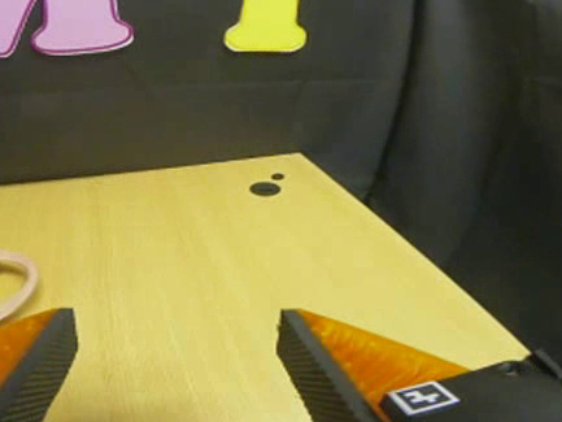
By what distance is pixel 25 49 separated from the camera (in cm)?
44.5

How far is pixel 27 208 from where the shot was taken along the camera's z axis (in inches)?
22.17

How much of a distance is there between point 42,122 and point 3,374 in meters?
0.611

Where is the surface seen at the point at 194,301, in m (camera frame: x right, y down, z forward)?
(-0.103, 0.129, 0.470)

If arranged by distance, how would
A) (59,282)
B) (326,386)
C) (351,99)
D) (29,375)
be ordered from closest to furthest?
(29,375) → (326,386) → (59,282) → (351,99)

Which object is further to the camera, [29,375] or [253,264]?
[253,264]

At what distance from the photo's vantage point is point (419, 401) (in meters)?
0.080

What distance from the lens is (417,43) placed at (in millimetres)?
840

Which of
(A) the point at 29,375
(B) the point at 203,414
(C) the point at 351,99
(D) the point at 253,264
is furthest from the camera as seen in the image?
(C) the point at 351,99

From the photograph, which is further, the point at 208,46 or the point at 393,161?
the point at 393,161

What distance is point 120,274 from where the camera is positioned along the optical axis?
0.484m

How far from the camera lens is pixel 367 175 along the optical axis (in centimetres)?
107.5

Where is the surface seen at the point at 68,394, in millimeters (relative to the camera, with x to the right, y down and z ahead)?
(-191, 214, 304)

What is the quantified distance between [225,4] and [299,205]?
41.2cm

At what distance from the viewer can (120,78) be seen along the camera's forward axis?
0.567 metres

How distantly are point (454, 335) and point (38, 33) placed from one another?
2.510 feet

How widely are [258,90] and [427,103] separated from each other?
0.454 m

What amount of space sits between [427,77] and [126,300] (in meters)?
0.853

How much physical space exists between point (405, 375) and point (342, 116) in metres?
0.832

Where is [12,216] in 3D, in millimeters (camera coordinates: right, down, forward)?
(-434, 17, 537)

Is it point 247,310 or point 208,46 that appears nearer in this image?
point 247,310

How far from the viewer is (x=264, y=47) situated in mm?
654

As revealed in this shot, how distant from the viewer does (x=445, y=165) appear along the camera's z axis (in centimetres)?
90.6
